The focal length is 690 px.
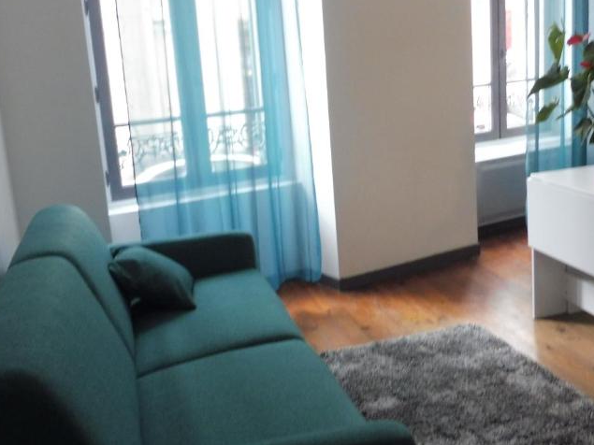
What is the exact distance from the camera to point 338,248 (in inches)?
157

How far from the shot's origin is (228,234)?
314cm

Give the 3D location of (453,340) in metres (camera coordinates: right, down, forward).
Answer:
(0.74, 0.56, 3.25)

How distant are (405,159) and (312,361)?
2.15 m

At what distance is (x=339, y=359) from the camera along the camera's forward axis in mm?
3160

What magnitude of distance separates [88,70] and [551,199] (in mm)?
2233

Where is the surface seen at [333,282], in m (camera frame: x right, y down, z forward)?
(0.22, 0.35, 4.09)

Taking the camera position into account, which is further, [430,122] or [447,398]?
[430,122]

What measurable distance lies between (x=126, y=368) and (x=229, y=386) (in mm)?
307

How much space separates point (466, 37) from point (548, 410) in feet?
7.90

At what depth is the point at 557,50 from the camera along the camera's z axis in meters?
3.04

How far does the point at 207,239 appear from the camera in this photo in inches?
122

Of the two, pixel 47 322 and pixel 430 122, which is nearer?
pixel 47 322

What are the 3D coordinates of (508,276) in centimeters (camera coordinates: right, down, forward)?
(127, 32, 410)

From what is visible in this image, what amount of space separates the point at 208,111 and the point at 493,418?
2122 mm

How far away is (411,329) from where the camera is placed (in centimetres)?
346

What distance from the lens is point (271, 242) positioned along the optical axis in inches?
157

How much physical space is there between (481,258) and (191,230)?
1903mm

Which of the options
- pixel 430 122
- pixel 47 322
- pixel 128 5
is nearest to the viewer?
pixel 47 322

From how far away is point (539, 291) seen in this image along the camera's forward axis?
3.43m

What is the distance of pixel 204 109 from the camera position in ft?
12.0

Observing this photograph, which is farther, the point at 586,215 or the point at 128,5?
the point at 128,5

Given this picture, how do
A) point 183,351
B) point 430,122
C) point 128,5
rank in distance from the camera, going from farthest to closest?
point 430,122
point 128,5
point 183,351
